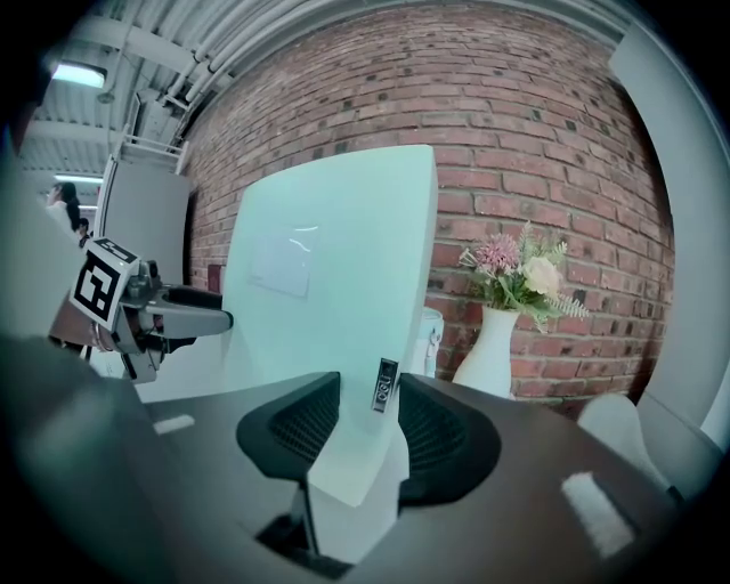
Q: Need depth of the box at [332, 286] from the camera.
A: 11.8 cm
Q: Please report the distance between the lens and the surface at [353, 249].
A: 11.5 cm
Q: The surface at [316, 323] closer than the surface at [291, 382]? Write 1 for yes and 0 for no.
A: 0
